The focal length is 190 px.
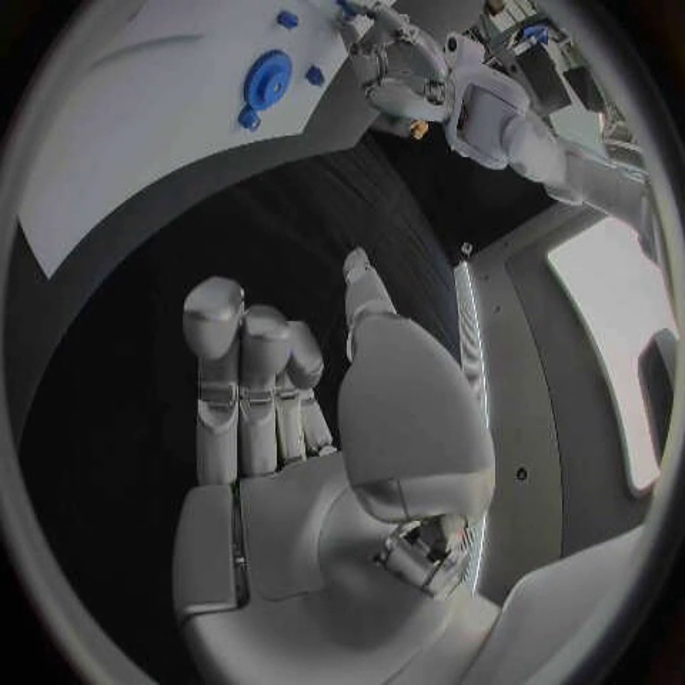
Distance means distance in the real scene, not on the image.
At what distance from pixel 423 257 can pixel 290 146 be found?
68.17 inches

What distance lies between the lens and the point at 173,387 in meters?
0.389

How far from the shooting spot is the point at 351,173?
130.2 centimetres

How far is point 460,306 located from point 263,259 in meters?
2.290

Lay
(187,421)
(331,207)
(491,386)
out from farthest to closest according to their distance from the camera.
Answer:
(491,386) → (331,207) → (187,421)

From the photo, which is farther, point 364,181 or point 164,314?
point 364,181

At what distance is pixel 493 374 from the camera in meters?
1.396

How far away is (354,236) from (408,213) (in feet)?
3.869

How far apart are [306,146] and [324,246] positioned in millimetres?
569

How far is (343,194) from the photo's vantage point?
1.138 m

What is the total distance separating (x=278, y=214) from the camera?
77.8 cm

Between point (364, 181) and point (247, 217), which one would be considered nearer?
point (247, 217)

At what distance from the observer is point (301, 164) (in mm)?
968

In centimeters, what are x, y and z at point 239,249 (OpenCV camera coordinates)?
(-36.2, -27.8, 62.6)

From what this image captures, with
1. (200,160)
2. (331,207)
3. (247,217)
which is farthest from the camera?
(331,207)

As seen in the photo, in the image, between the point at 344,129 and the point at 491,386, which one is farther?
the point at 491,386

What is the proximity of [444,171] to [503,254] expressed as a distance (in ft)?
3.559

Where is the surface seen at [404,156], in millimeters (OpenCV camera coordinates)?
(829, -1826, 1840)

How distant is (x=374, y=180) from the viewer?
1533 mm

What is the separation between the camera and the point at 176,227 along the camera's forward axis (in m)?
0.484

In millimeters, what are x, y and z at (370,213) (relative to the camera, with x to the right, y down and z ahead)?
(248, -766, 1286)

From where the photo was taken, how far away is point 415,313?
1291 millimetres

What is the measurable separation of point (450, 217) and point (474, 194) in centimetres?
42.8
